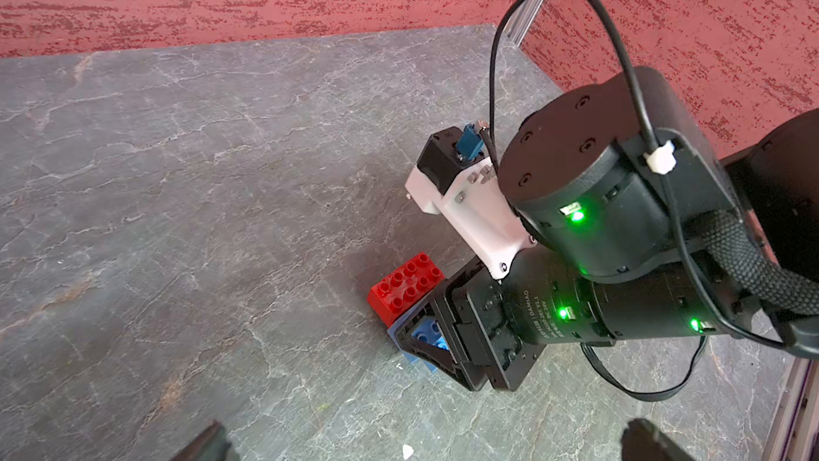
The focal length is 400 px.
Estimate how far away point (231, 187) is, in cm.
37.4
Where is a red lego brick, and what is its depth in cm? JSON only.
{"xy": [410, 282], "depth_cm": 34.3}
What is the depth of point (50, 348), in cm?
25.6
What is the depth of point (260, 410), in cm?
27.8
